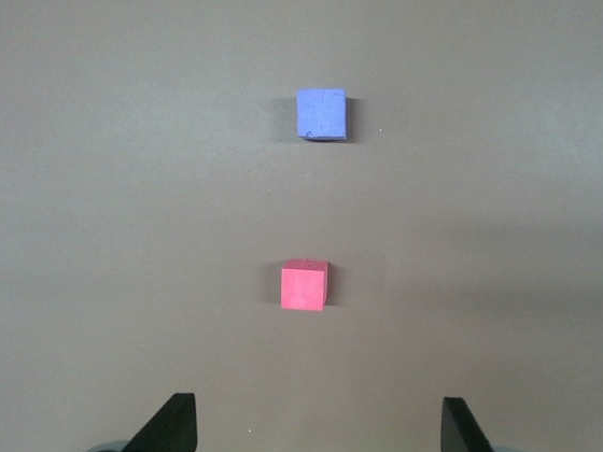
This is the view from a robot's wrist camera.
Turn the image upside down: which of the purple-blue cube @ <322, 121> or the pinkish-red cube @ <305, 277> would now appear lower?
A. the purple-blue cube
B. the pinkish-red cube
A. the purple-blue cube
From the camera's view, which side of the gripper is the pinkish-red cube @ <305, 277> on, left or right?
A. left
B. right
A. left
